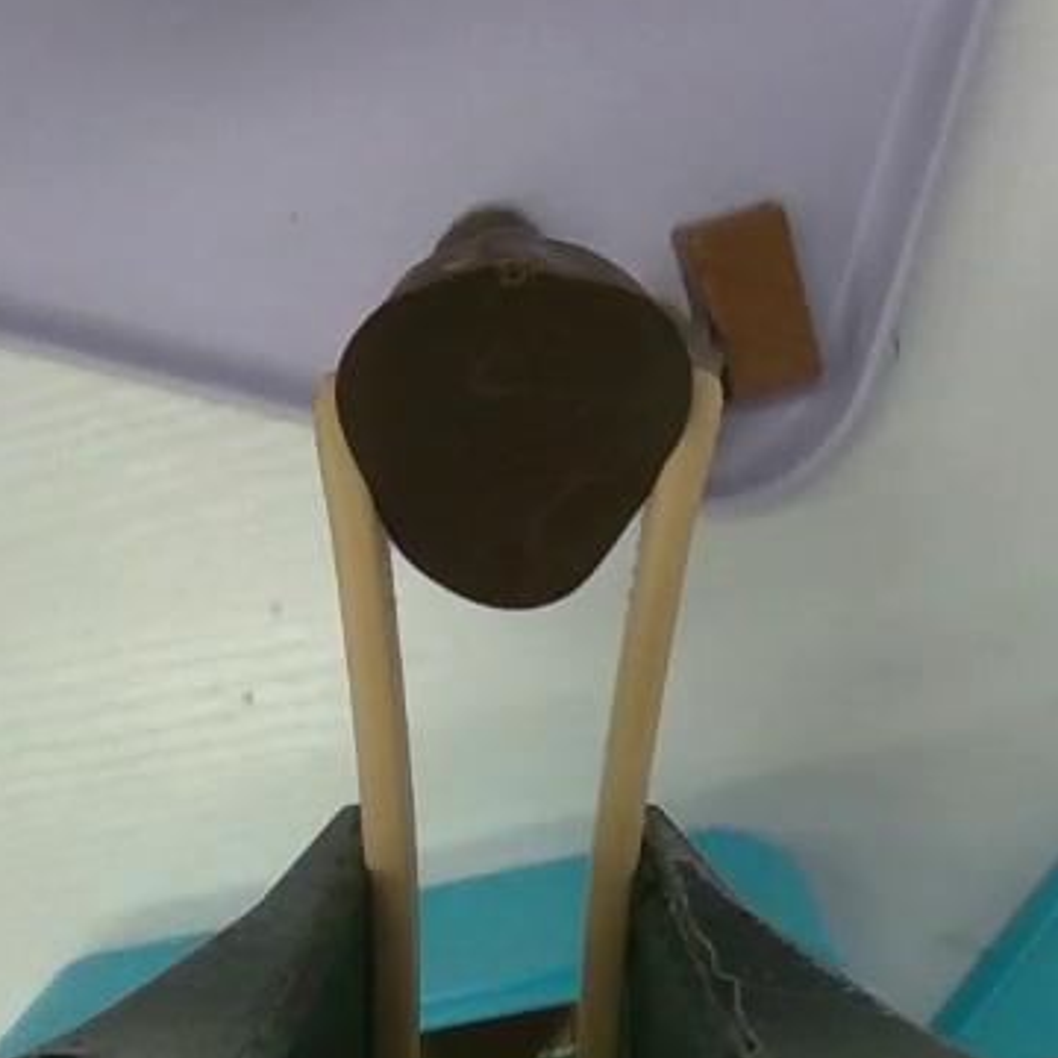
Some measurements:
I'd like to know the width of the chocolate at (509,386). Roughly is fine. Answer: Around 3 centimeters
What is the depth value of the lavender tray at (130,168)? Roughly is fine. Answer: Around 25 centimeters
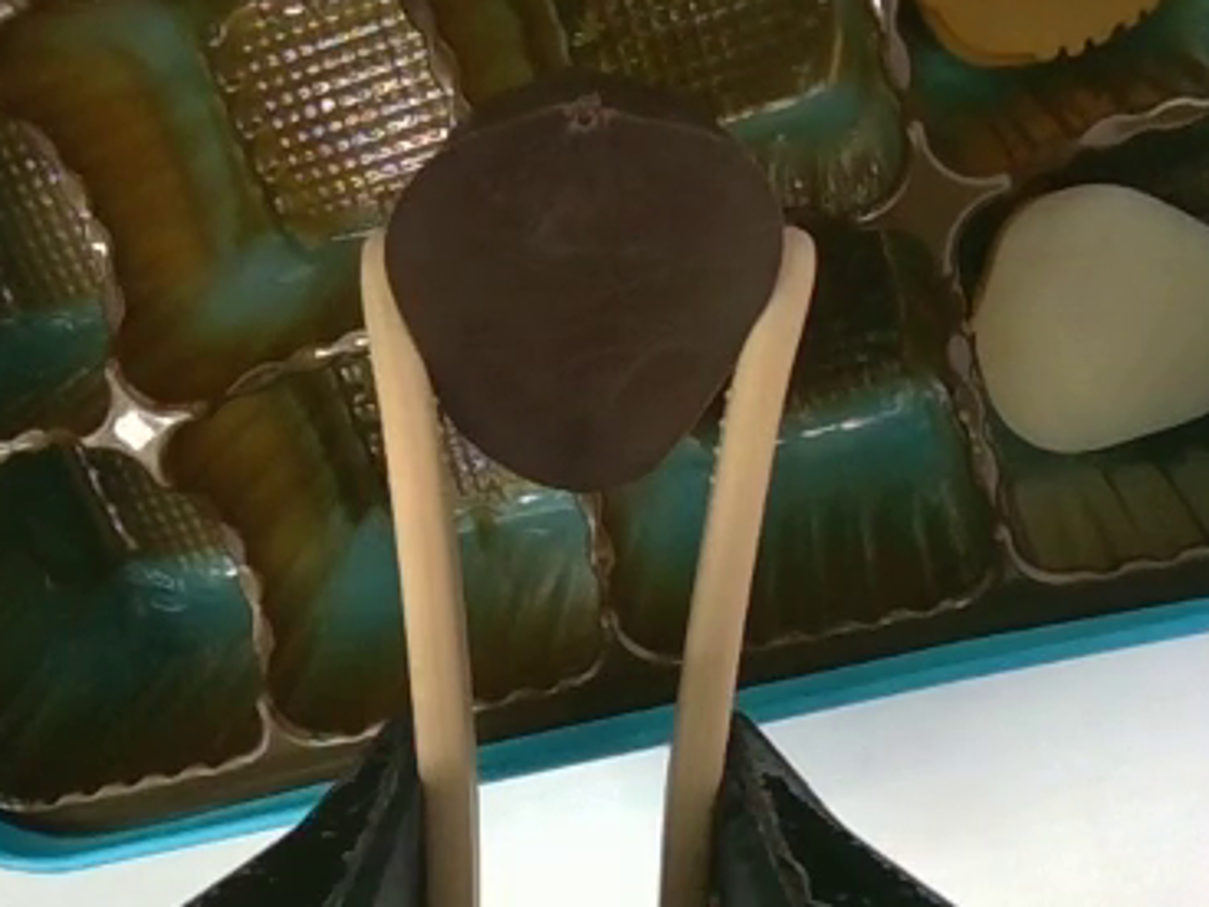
I'd like to know the width of the dark round chocolate at (589,228). Roughly is fine. Answer: Around 3 centimeters
What is the depth value of the dark round chocolate at (589,228)? Roughly is fine. Answer: Around 11 centimeters
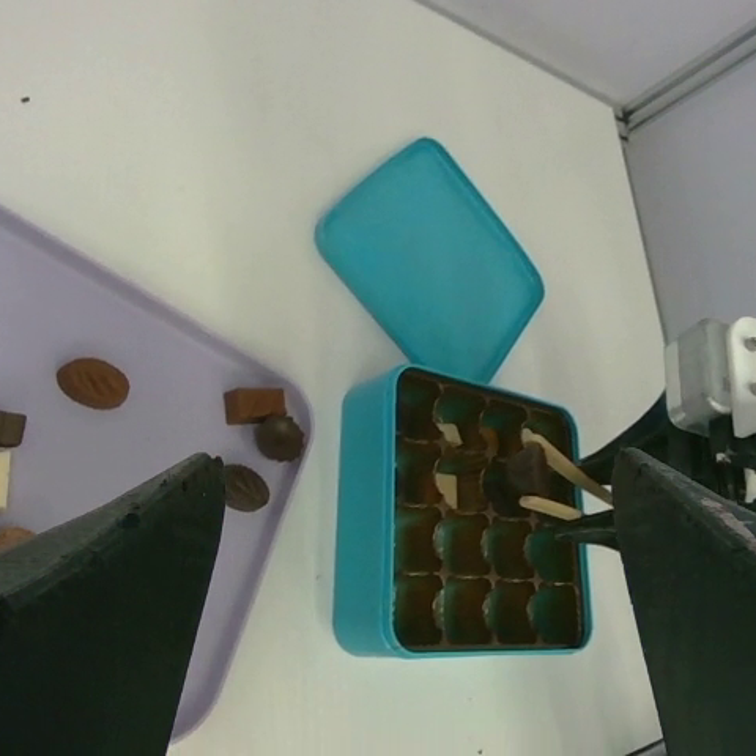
I'd like to know the width of the teal lid at (416,243). Roughly is fine. Answer: Around 19 centimeters
What is the depth value of the teal lid at (416,243)? Roughly is fine. Answer: Around 56 centimeters
